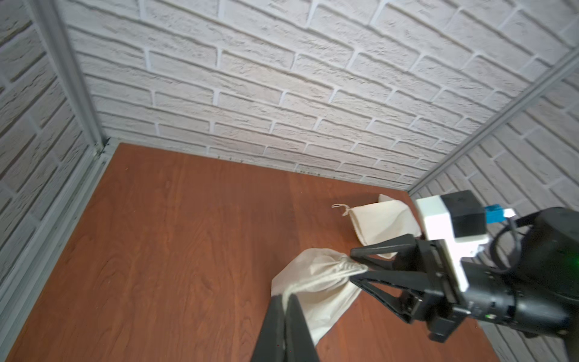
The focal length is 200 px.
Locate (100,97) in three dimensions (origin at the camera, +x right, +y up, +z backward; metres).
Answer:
(-0.458, 0.205, -0.502)

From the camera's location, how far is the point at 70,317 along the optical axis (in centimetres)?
34.5

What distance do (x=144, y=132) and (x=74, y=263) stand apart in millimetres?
349

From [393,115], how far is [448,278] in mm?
544

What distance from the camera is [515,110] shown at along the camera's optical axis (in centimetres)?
63.8

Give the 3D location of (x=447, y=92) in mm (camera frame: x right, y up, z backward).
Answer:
(481, 259, -598)

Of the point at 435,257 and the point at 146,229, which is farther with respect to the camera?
the point at 146,229

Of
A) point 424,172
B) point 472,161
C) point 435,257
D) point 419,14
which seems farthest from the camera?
point 424,172

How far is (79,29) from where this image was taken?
404 mm

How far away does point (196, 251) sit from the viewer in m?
0.47

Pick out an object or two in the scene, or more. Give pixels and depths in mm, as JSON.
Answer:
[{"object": "bag", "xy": [317, 282], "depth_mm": 259}]

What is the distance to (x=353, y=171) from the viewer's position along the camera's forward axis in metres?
0.81

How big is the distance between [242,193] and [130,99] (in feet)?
1.19

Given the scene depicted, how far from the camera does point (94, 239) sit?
418mm

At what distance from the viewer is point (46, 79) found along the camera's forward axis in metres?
0.37

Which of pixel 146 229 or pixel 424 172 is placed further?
pixel 424 172

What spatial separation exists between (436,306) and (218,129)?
0.60m

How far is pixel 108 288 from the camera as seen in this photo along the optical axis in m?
0.38
